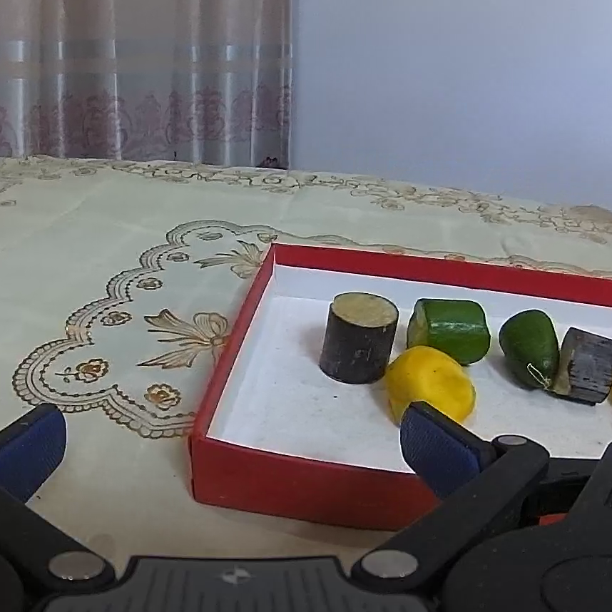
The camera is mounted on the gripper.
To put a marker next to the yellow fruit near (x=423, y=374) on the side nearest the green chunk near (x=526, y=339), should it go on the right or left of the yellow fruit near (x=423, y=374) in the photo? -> Right.
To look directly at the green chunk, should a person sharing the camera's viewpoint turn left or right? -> Right.
